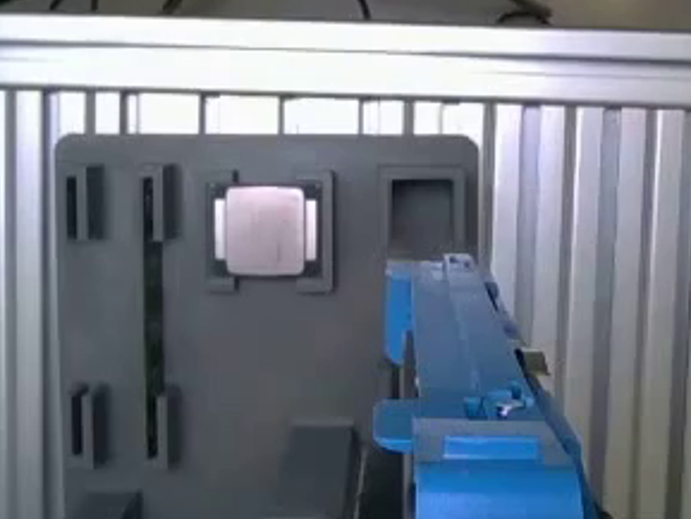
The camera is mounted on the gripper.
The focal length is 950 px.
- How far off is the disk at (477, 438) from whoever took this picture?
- 12.1 centimeters
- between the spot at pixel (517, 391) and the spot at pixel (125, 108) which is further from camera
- the spot at pixel (125, 108)
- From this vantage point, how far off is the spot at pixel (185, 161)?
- 45.9 centimeters
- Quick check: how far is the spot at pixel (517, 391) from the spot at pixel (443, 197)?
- 31.1 centimeters
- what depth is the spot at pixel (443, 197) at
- 45.5 centimeters
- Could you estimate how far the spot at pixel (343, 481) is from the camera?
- 39.6 centimeters
